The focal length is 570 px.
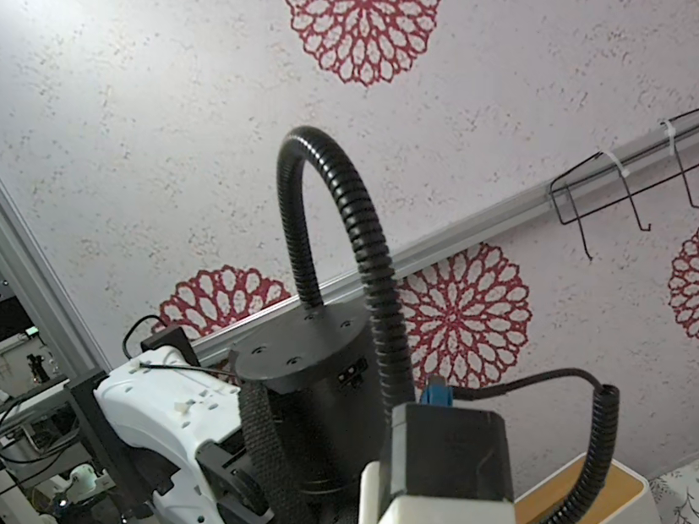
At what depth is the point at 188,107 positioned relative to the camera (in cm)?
71.3

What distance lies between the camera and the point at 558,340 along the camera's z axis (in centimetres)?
70.5

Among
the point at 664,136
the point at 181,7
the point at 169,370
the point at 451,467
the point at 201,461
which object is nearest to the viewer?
the point at 451,467

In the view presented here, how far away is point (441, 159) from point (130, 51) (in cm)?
35.8

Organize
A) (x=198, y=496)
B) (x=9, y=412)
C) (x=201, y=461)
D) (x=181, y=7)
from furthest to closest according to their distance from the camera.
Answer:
1. (x=9, y=412)
2. (x=181, y=7)
3. (x=198, y=496)
4. (x=201, y=461)

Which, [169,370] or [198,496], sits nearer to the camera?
[169,370]

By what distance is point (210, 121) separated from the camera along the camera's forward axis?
712 mm

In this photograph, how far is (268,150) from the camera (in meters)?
0.710

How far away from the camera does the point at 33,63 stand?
72.3 centimetres

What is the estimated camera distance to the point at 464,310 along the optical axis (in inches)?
28.06

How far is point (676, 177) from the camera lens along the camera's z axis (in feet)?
2.132

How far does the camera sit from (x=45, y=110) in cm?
73.1

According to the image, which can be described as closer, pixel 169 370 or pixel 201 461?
pixel 201 461

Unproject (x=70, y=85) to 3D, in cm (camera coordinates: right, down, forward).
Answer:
(-29.4, -17.6, 72.3)

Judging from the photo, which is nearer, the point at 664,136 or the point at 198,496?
the point at 198,496

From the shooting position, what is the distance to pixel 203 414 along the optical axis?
1.186 ft

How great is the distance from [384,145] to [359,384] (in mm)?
507

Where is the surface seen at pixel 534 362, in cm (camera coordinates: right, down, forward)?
(24.8, 12.6, 71.4)

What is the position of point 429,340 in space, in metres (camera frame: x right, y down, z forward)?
(0.108, 0.096, 0.725)

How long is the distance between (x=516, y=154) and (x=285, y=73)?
0.280 metres

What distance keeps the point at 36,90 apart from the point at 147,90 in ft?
0.383

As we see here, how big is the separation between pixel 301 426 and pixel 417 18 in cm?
55.8

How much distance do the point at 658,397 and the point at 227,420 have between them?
615 millimetres
